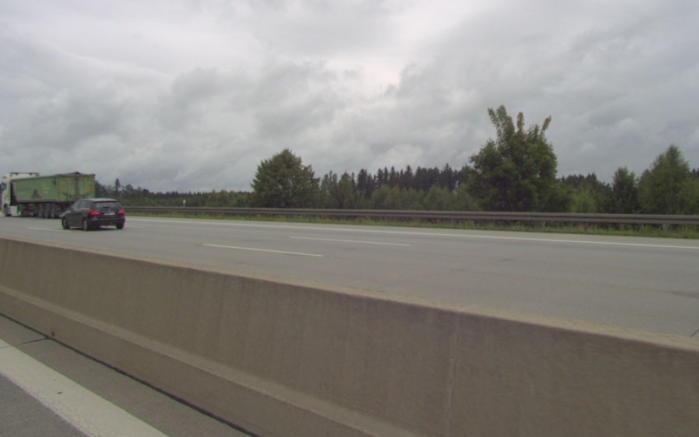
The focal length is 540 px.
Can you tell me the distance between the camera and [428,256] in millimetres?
14233

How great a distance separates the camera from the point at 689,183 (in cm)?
4976

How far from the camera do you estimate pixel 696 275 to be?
981 centimetres

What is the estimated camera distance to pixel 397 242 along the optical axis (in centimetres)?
1832

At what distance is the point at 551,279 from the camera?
32.6ft

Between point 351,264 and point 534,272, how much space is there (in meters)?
4.27

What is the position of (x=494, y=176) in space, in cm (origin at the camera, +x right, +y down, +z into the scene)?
(748, -209, 2717)

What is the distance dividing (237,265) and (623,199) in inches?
1946

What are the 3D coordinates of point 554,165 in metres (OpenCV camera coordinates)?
(10.51, -2.61, 26.81)

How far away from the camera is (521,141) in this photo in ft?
91.8

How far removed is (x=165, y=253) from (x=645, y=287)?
43.5 feet

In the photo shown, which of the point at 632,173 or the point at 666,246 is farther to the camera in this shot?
the point at 632,173

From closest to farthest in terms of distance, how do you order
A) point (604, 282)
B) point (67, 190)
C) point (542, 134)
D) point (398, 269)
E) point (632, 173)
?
point (604, 282) → point (398, 269) → point (542, 134) → point (67, 190) → point (632, 173)

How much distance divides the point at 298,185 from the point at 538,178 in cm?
2168

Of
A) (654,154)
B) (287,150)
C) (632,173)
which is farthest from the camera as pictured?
(632,173)

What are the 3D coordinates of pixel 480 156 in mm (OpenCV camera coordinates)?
(6979, -3245, 28214)

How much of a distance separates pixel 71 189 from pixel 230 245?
26.6 metres

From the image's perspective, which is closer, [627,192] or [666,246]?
[666,246]

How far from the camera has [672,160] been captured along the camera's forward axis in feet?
165

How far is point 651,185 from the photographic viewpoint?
50252 mm

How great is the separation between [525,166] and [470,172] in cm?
305

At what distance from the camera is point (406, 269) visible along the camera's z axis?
1187 centimetres

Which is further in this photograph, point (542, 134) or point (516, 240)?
point (542, 134)
